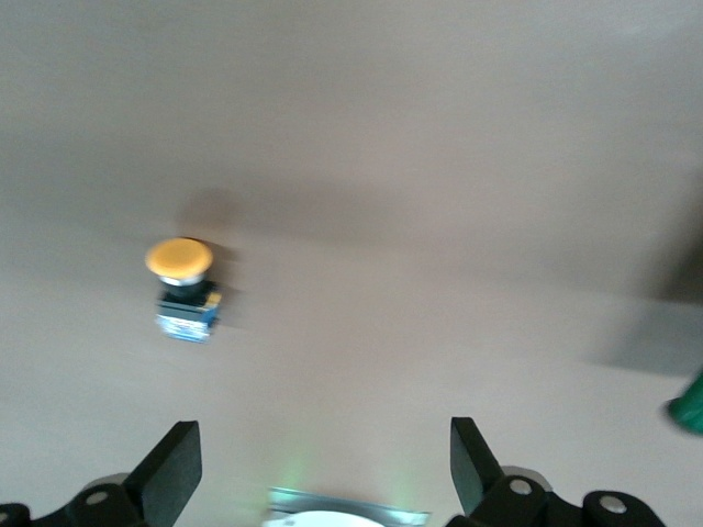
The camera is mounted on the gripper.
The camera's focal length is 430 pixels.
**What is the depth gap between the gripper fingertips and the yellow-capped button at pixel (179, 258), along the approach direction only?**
13.1cm in the pointing direction.

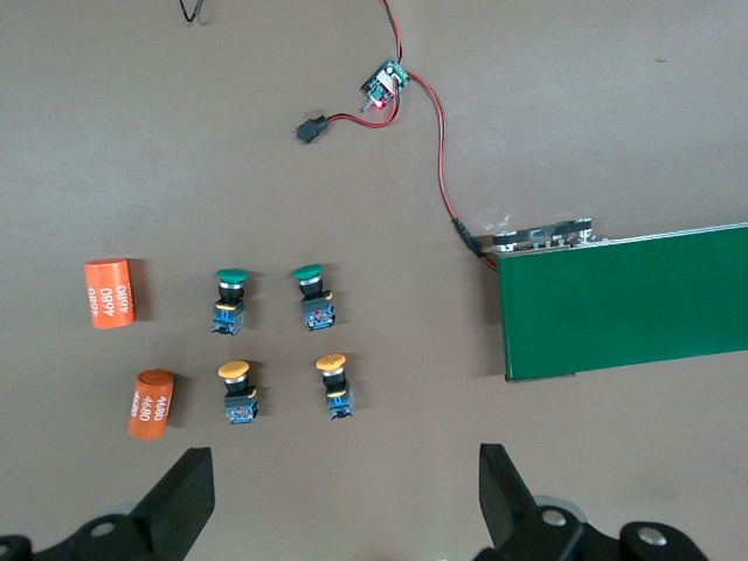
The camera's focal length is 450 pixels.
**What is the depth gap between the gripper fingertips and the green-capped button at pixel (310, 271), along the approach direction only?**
39.9cm in the pointing direction.

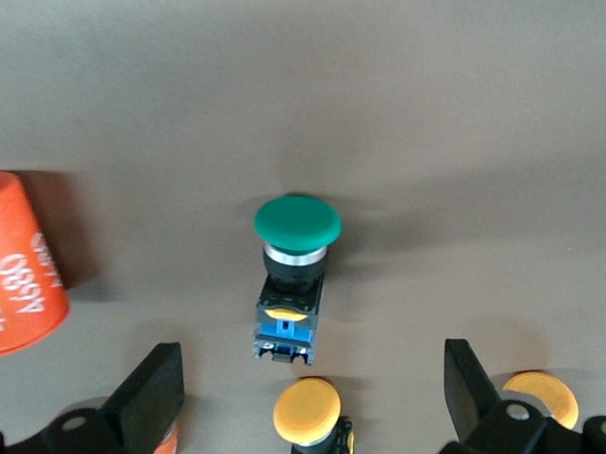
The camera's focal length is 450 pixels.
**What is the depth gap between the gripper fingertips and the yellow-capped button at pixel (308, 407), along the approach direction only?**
8.3cm in the pointing direction.

